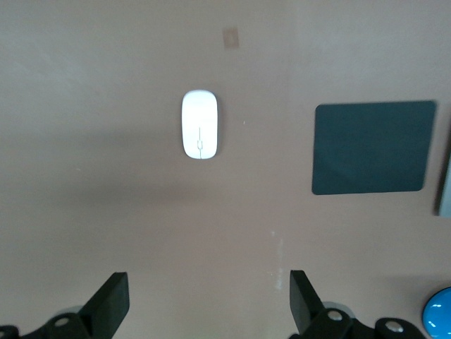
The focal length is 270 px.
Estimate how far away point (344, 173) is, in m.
0.49
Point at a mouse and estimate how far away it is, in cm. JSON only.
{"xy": [199, 104], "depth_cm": 44.6}
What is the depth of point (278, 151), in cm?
47.9
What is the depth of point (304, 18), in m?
0.42
